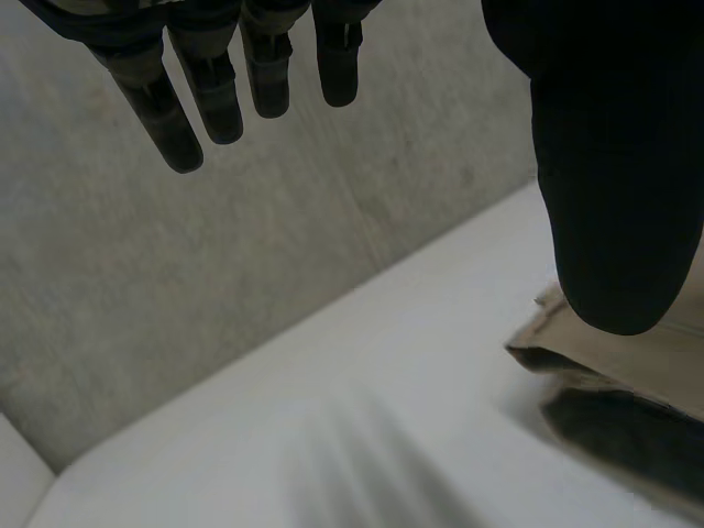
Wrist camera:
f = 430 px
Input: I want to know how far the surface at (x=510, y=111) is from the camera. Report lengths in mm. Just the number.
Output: 763
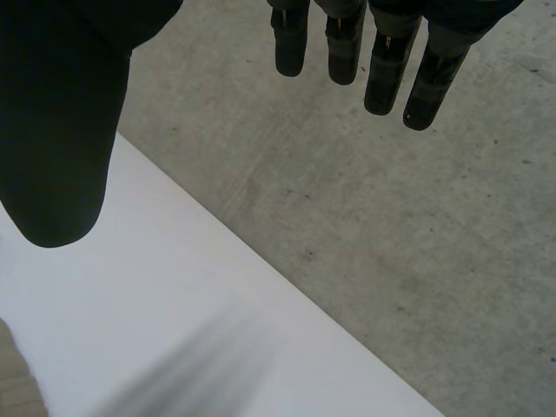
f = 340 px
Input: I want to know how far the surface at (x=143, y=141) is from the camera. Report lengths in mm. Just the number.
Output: 827
